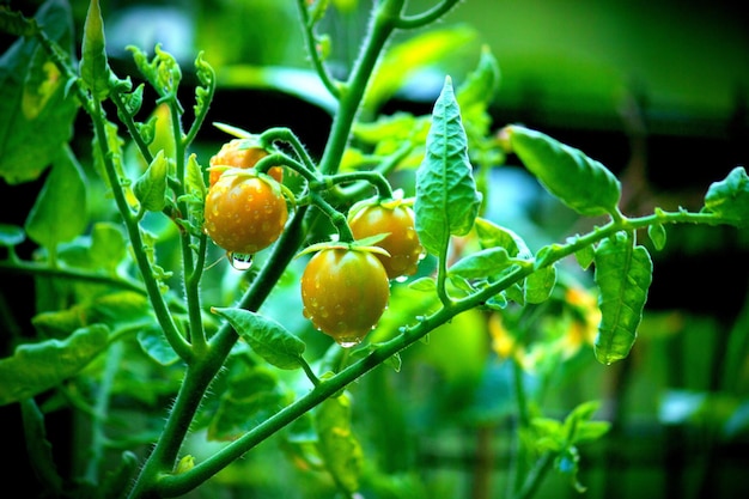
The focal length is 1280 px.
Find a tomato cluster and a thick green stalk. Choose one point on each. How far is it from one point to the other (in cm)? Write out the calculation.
Tomato cluster: pixel (333, 266), depth ~ 34.5 cm
Thick green stalk: pixel (136, 241), depth ~ 37.2 cm
Difference in the image plane ~ 5.9 cm
Depth difference = 37.2 - 34.5 = 2.7 cm
Distance = sqrt(difference in the image plane**2 + depth difference**2) = sqrt(5.9**2 + 2.7**2) = 6.5 cm
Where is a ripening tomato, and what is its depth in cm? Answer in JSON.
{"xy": [345, 292], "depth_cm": 34.3}
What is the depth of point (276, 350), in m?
0.353
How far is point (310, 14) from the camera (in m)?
0.424
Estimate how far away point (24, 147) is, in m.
0.470
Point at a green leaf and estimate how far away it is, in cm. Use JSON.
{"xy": [445, 178], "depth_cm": 33.5}
